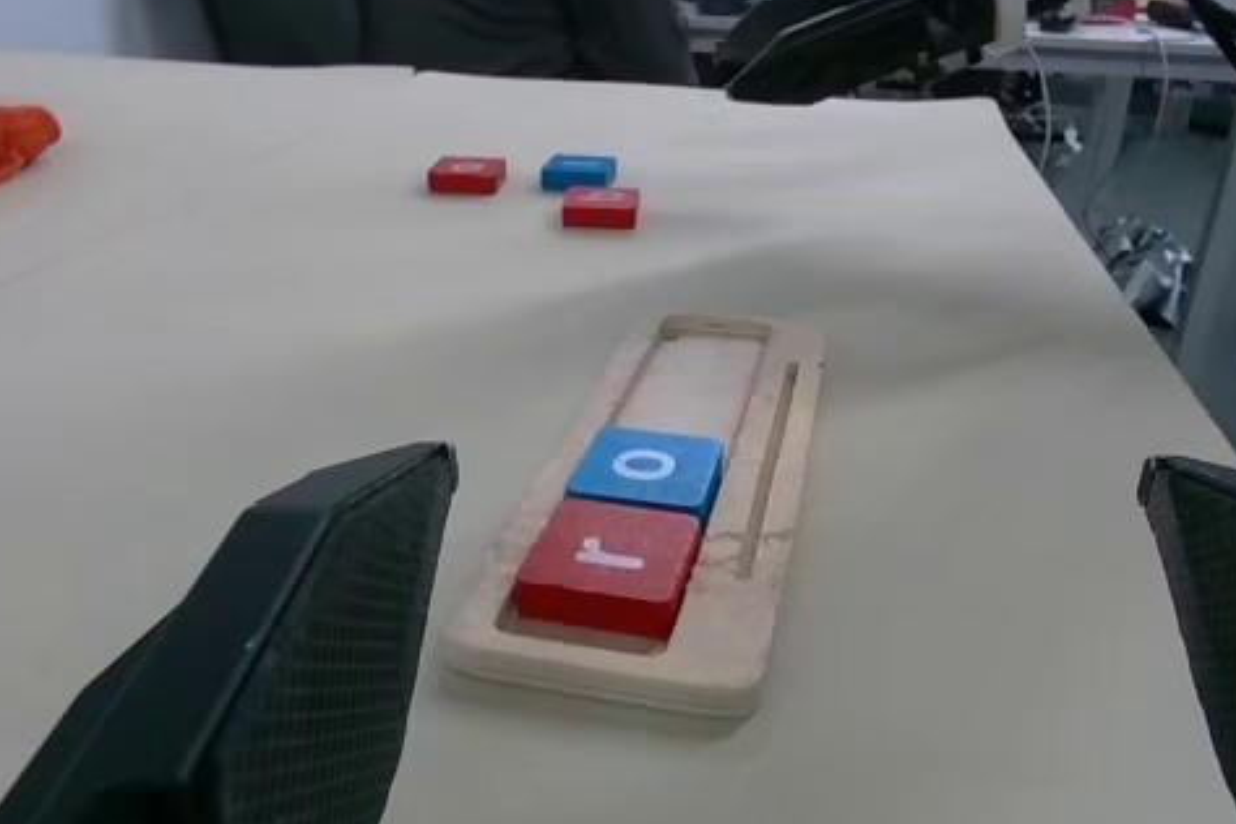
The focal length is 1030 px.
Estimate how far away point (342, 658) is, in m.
0.073
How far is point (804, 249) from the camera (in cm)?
40.5
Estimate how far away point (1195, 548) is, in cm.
9.3
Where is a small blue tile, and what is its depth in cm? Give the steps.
Location: (634, 468)
Opposite edges: (585, 456), (718, 482)
Size in the image = sqrt((718 - 585)**2 + (482 - 456)**2) = 136 px
Actual size ~ 3.2 cm
Distance from the camera = focal length * actual size / size in the image = 1030 * 3.2 / 136 = 24.2 cm
